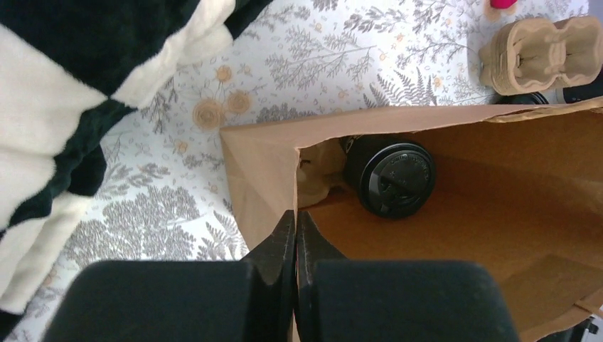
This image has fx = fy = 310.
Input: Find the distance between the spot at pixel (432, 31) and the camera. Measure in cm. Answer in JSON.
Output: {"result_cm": 47.7}
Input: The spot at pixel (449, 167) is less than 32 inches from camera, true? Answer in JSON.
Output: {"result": true}
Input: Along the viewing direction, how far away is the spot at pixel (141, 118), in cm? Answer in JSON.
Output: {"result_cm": 36.2}
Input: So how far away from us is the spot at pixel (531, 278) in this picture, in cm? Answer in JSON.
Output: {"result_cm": 20.9}
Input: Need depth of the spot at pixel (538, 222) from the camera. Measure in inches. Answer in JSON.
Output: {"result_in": 10.5}
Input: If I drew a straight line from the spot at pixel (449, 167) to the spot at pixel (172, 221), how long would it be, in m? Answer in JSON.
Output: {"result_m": 0.347}
